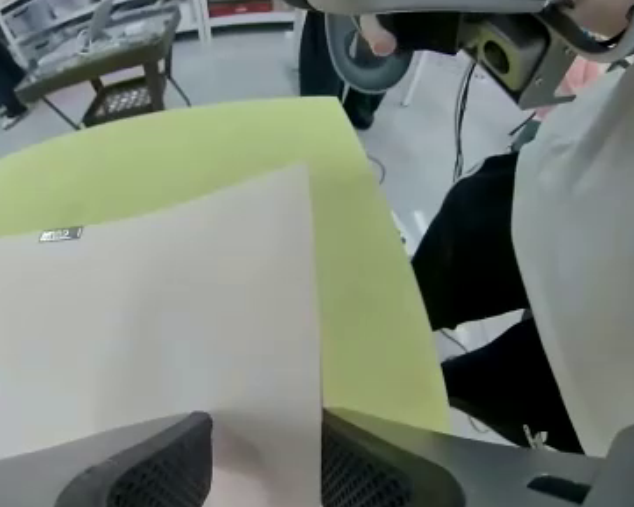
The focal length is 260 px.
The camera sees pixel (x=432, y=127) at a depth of 174.3 centimetres.
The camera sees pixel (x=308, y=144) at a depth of 29.0 centimetres.
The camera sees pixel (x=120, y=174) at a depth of 23.3 centimetres.
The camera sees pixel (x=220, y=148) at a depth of 27.0 centimetres.
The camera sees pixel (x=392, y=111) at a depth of 175.0 centimetres.
